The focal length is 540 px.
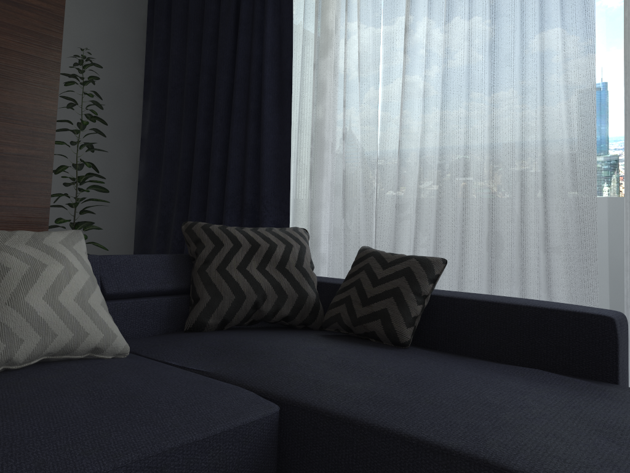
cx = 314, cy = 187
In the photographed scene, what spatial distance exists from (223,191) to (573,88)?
2274mm

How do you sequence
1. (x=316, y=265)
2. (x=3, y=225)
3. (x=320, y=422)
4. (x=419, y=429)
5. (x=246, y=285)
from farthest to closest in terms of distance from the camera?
(x=316, y=265), (x=3, y=225), (x=246, y=285), (x=320, y=422), (x=419, y=429)

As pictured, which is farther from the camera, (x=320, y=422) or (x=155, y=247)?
(x=155, y=247)

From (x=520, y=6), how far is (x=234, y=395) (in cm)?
219

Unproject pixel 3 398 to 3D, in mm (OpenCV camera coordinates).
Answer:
(-700, 473, 1221)

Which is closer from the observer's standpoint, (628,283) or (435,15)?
(628,283)

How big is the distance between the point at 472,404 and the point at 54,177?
3411 mm

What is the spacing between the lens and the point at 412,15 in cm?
291

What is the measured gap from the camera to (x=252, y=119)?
11.7ft

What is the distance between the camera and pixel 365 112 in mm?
3111

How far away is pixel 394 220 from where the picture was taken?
9.70 feet

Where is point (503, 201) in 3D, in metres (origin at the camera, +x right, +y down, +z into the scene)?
(0.89, 0.07, 2.58)

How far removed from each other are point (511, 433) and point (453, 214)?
65.3 inches

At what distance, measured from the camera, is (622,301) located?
232 cm

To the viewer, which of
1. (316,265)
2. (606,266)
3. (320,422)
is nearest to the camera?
(320,422)

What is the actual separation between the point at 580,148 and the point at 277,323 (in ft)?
4.96

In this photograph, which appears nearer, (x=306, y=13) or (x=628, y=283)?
(x=628, y=283)

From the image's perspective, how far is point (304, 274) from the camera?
2.29 m

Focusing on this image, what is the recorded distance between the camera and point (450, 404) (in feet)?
4.30

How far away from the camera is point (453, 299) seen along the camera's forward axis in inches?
78.9

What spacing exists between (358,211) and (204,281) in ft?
3.94

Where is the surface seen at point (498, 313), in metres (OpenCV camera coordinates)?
(0.64, 0.44, 1.90)

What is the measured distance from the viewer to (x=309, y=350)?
173 cm
